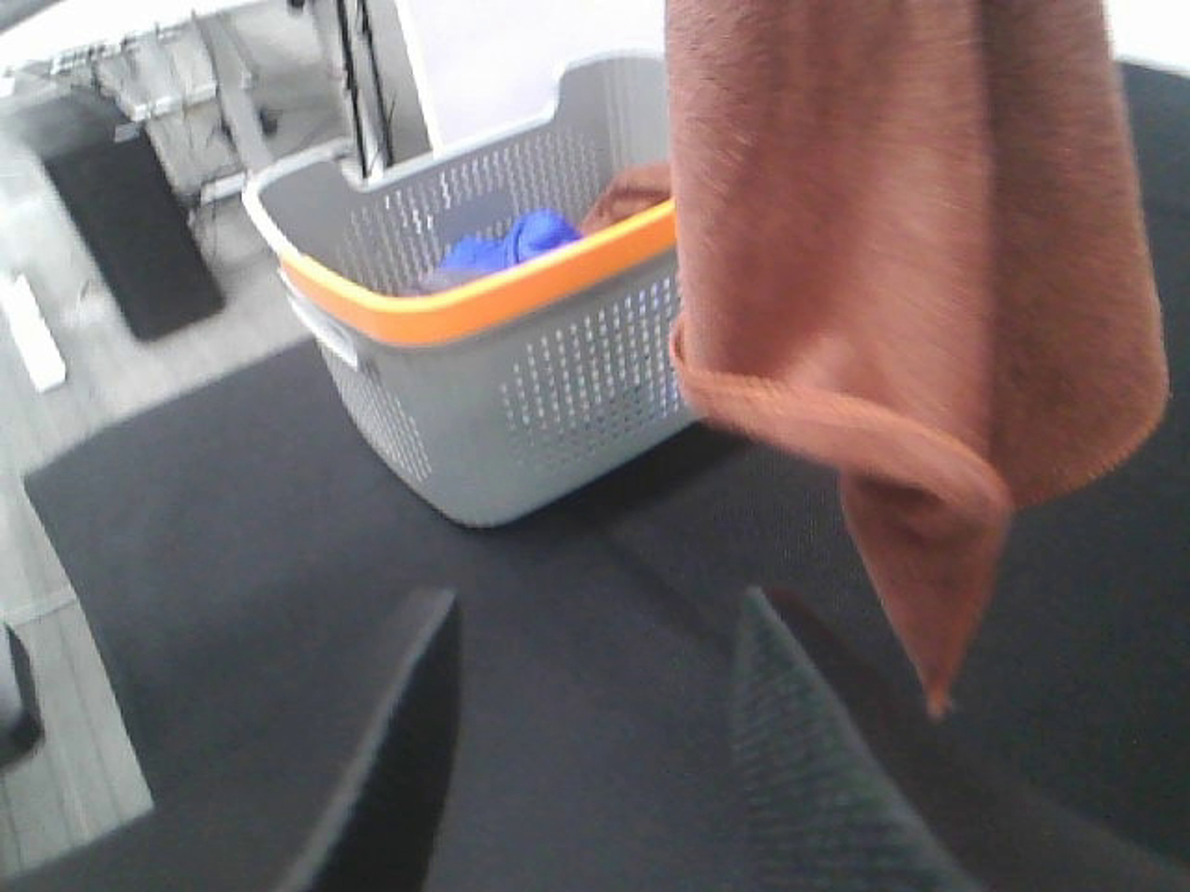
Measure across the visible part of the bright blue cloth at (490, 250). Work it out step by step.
Real size ≈ 9.9 cm
Edges: (441, 270), (566, 221)
Size in the image = √((566 - 441)² + (270 - 221)²) = 134 px
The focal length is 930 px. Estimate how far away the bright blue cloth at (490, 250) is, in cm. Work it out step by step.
Depth = focal length · real size / size in the image = 930 · 9.9 / 134 = 68.7 cm
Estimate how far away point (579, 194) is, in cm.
75.1
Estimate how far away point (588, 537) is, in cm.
61.0
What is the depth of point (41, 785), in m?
1.179
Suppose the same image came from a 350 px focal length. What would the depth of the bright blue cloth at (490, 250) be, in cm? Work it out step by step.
Depth = focal length · real size / size in the image = 350 · 9.9 / 134 = 25.9 cm
